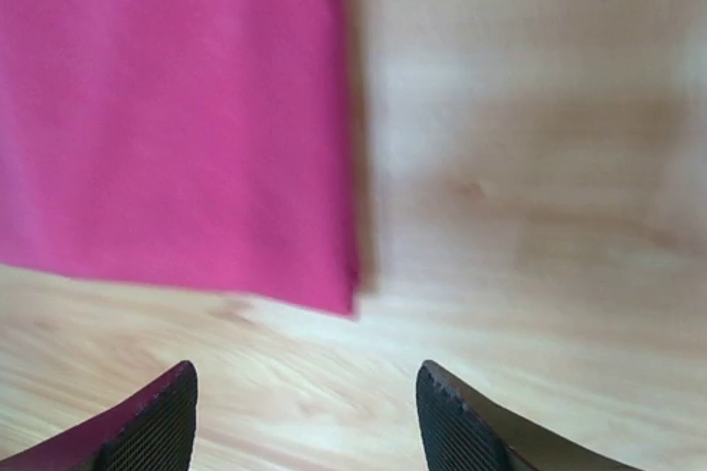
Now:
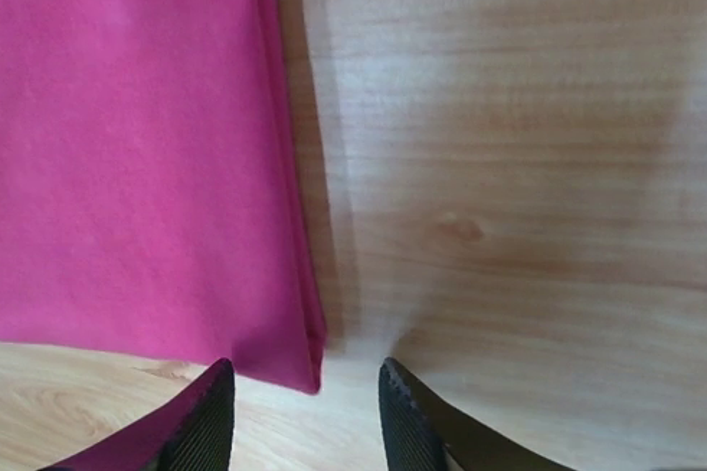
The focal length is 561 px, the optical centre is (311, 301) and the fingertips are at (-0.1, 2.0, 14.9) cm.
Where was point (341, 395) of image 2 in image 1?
[370, 327]
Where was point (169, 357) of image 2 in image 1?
[239, 291]
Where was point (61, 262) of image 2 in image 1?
[161, 212]
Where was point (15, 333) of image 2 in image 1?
[112, 271]
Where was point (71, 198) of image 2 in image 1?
[176, 161]
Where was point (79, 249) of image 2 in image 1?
[177, 202]
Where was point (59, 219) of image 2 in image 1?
[164, 178]
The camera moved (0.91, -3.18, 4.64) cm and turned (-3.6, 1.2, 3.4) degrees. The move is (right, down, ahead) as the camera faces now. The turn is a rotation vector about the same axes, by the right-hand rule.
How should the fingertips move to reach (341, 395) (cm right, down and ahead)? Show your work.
Same point in image 1: (370, 327)
Lens distortion: small
With the camera's turn undone = (370, 327) rotated by (3.6, -1.2, -3.4) degrees = (358, 289)
Disparity in y = 289 − 395 = -106 px
Pixels from centre = 289 − 301 = -12 px
Depth = (focal length × move down − pixels from centre × move ahead) ÷ disparity = (561 × (-3.18) − (-12) × 4.64) ÷ (-106) = (-1783.98 − (-55.68)) ÷ (-106) = -1728.3 ÷ (-106) = 16.3 cm
Right of the camera = (x − centre x) × depth ÷ focal length = (341 − 311) × 16.3 ÷ 561 = 0.9 cm
Down from the camera = (y − centre y) × depth ÷ focal length = (395 − 301) × 16.3 ÷ 561 = 2.7 cm
From the fingertips = (right, down, depth) − fingertips = (0.9, 2.7, 16.3) − (-0.1, 2.0, 14.9) = (1.0, 0.7, 1.4) cm
Between the fingers? maybe
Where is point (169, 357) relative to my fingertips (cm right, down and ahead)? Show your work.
Same point in image 1: (239, 291)
Lens distortion: small
With the camera's turn undone = (239, 291) rotated by (3.6, -1.2, -3.4) degrees = (225, 260)
Disparity in y = 260 − 357 = -97 px
Pixels from centre = 260 − 301 = -41 px
Depth = (focal length × move down − pixels from centre × move ahead) ÷ disparity = (561 × (-3.18) − (-41) × 4.64) ÷ (-97) = (-1783.98 − (-190.24)) ÷ (-97) = -1593.74 ÷ (-97) = 16.4 cm
Right of the camera = (x − centre x) × depth ÷ focal length = (169 − 311) × 16.4 ÷ 561 = -4.2 cm
Down from the camera = (y − centre y) × depth ÷ focal length = (357 − 301) × 16.4 ÷ 561 = 1.6 cm
From the fingertips = (right, down, depth) − fingertips = (-4.2, 1.6, 16.4) − (-0.1, 2.0, 14.9) = (-4.1, -0.4, 1.5) cm
Between the fingers? maybe
